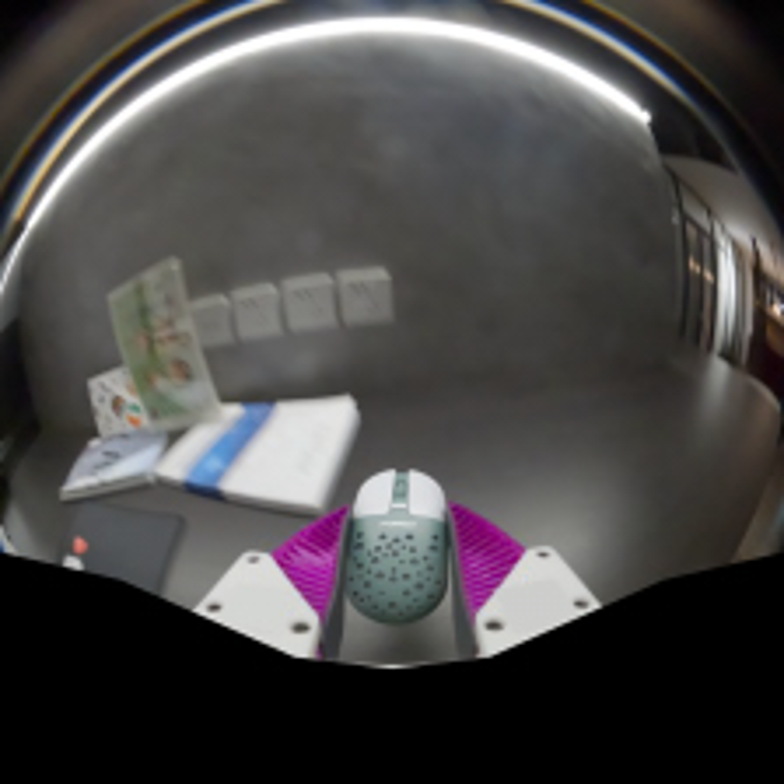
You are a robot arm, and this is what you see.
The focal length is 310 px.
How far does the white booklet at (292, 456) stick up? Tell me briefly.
It stands 3.7 centimeters high.
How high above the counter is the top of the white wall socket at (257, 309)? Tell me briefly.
It reaches 23.3 centimeters.
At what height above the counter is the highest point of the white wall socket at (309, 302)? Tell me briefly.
Its top is 23.3 centimeters up.
